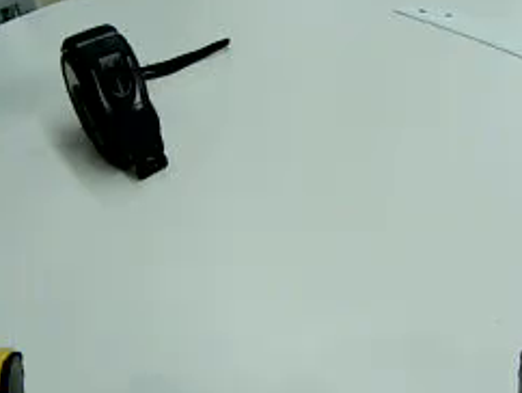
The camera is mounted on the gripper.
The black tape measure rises 0.08 meters from the table.
